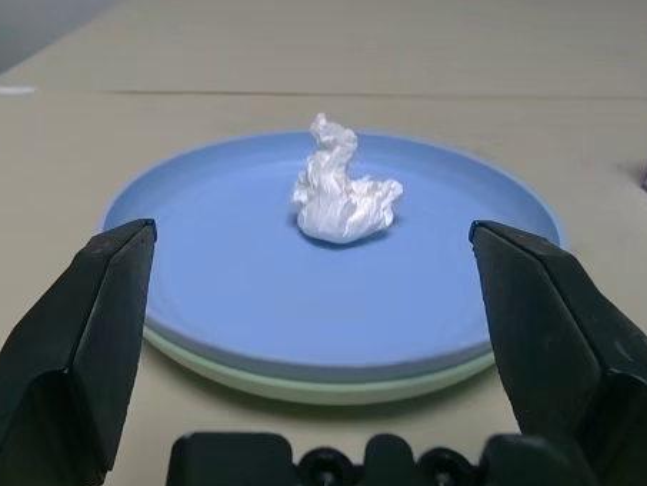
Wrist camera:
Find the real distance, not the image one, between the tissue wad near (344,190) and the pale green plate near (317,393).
10 centimeters.

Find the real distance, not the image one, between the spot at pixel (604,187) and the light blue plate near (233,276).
23 centimeters.

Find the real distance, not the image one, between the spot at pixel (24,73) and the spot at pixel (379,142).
41 centimeters.

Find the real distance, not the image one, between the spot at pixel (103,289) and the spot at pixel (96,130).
36 centimeters.

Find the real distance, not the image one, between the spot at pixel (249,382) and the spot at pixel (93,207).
17 centimeters.

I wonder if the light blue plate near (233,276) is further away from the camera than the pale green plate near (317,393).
Yes.

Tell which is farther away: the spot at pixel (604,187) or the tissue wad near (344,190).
The spot at pixel (604,187).

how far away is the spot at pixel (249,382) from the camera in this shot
19 centimeters.

